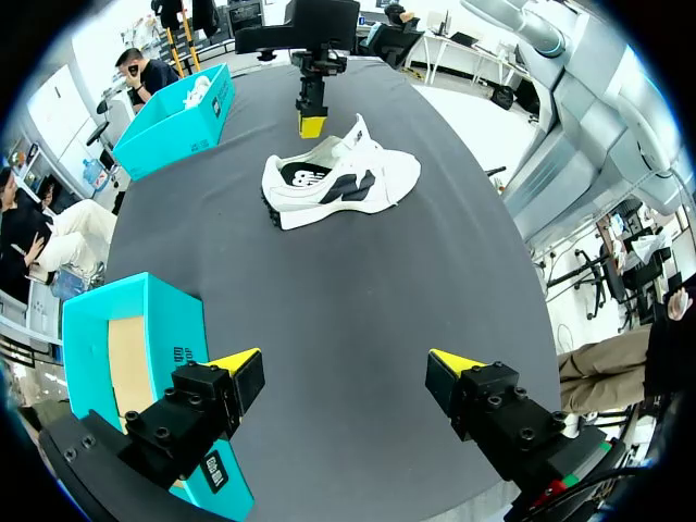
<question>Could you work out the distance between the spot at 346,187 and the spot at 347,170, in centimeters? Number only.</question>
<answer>2.8</answer>
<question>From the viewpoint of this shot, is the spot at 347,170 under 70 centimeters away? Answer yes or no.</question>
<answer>yes</answer>
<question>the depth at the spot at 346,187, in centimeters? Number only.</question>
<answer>34.1</answer>
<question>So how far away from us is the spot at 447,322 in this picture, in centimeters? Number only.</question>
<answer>33.6</answer>
